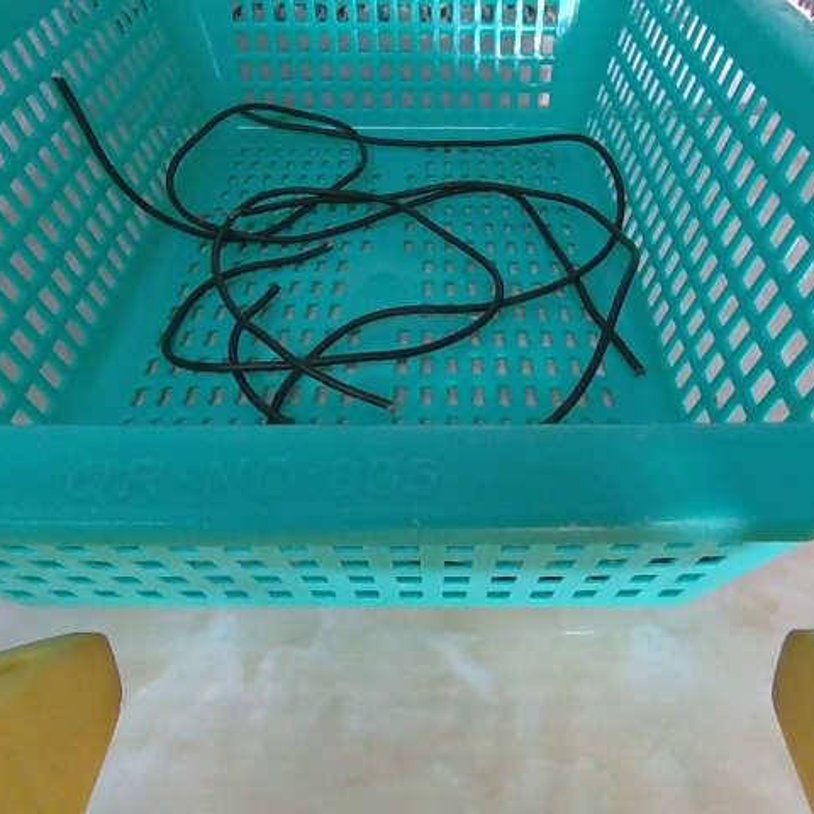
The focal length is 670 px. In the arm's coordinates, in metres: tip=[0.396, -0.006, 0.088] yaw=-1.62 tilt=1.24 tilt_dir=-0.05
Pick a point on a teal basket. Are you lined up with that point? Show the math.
Teal basket: at (804, 323)
Going straight down, the gripper lands: below the picture
Error right in the picture ≈ 0.088 m
Error up in the picture ≈ 0.088 m
Picture right, in the arm's axes = (cos(yaw), sin(yaw)) = (cos(-1.62), sin(-1.62)) = (-0.049, -0.999)
Picture up, in the arm's axes = (-sin(yaw), cos(yaw)) = (0.999, -0.049)
Move = error right · picture right + error up · picture up = 0.088 · (-0.049, -0.999) + 0.088 · (0.999, -0.049) = (0.084, -0.092) m
Target = tip + move = (0.396, -0.006) + (0.084, -0.092) = (0.480, -0.098) m
Length of the move = √(0.084² + (-0.092)²) = 0.125 m
Lined up (within 0.02 m)? 0.125 ≥ 0.02, so no
